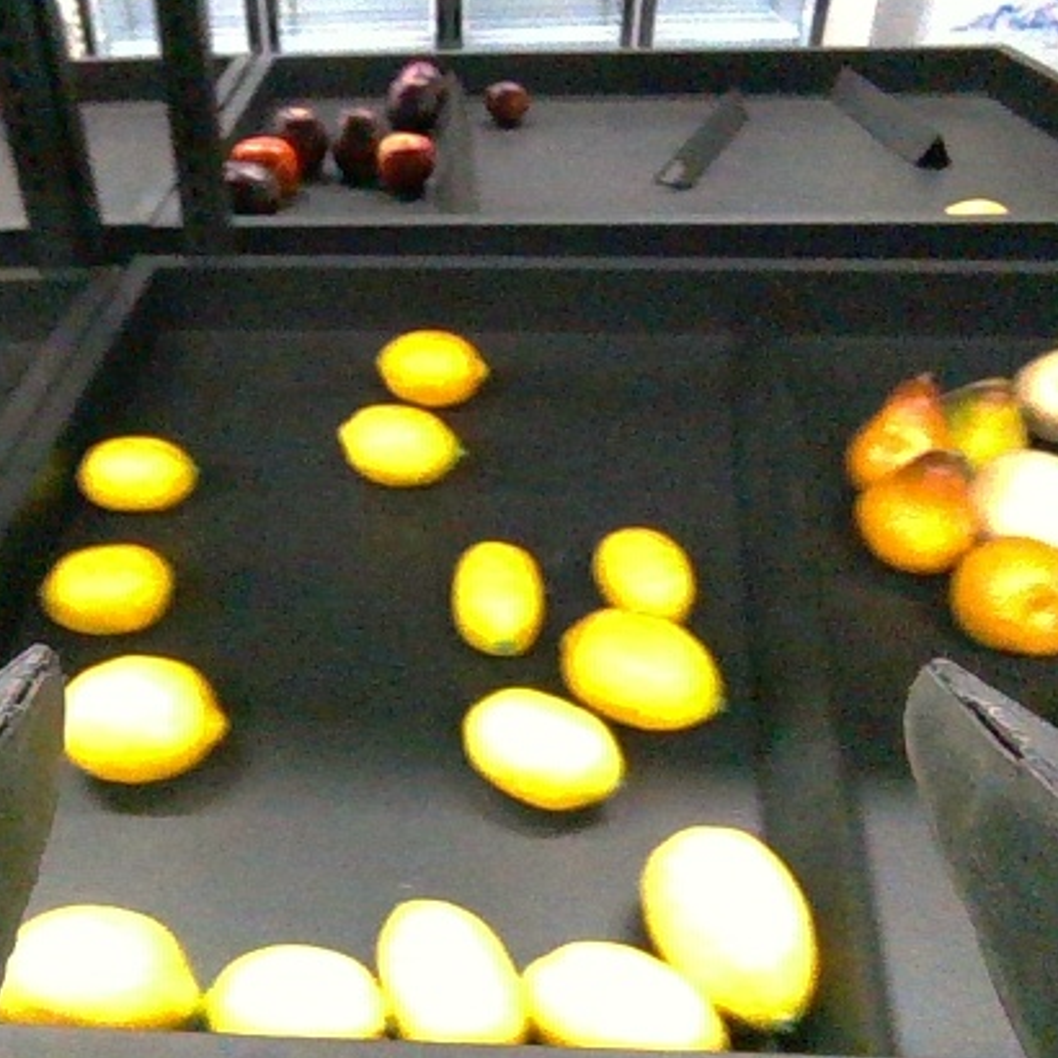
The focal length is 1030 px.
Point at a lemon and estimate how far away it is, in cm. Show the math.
Location: (109, 589)
Edges: (42, 589), (171, 589)
Size in the image = 171 - 42 = 129 px
Actual size ≈ 8.3 cm
Distance = focal length * actual size / size in the image = 1030 * 8.3 / 129 = 66.3 cm
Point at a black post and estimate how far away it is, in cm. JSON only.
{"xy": [19, 86], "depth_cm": 86.6}
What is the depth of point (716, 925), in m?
0.457
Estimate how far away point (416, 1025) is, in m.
0.421
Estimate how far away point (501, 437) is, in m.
0.863
